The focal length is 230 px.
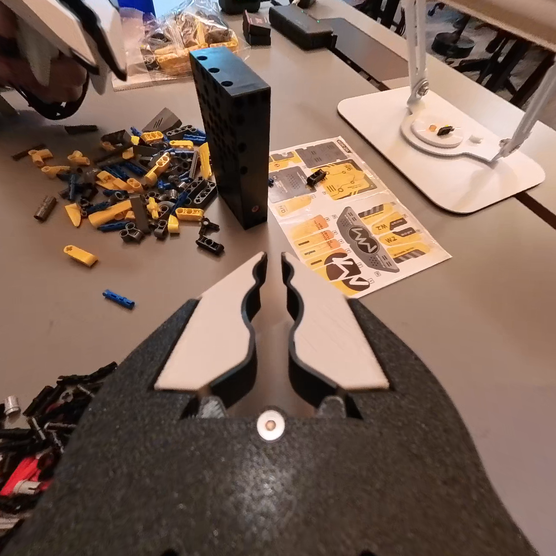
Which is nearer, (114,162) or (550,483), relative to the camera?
(550,483)

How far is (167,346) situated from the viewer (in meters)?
0.075

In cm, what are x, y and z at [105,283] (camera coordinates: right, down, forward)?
(-13.1, 0.4, 17.7)

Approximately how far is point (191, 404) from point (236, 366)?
0.015 meters

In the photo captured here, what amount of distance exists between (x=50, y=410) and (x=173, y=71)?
1.321ft

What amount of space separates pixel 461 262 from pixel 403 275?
59mm

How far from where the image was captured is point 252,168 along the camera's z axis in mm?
160

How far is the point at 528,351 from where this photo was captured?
0.564 ft

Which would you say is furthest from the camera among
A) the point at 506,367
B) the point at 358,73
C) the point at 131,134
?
the point at 358,73

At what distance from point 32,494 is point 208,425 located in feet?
0.463

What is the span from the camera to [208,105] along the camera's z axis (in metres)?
0.150

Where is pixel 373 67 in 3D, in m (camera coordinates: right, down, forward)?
(0.158, -0.351, 0.388)

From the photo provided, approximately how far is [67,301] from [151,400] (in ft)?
0.525

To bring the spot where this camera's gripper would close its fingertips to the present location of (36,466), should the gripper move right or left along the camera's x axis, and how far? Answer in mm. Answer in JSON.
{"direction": "left", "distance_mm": 124}

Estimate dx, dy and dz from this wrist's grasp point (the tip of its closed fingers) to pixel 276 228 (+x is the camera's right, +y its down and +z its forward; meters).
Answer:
(-0.002, -0.031, 0.060)

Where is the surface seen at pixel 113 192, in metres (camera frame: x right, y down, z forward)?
(-0.150, -0.078, 0.213)

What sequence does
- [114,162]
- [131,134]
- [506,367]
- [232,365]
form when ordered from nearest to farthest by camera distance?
[232,365]
[506,367]
[114,162]
[131,134]

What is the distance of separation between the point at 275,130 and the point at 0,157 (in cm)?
28.5

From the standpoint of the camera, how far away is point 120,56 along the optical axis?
0.499ft

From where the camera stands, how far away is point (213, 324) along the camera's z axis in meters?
0.084

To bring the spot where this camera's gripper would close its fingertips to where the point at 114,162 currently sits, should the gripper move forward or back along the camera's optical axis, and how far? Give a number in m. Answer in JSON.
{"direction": "forward", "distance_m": 0.079}

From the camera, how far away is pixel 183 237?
20.1cm

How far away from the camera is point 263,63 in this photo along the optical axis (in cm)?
36.7

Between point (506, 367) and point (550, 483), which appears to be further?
point (506, 367)

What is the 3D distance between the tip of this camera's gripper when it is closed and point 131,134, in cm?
24.7

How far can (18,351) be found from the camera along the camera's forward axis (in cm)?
15.1

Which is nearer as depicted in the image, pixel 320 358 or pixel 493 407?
pixel 320 358
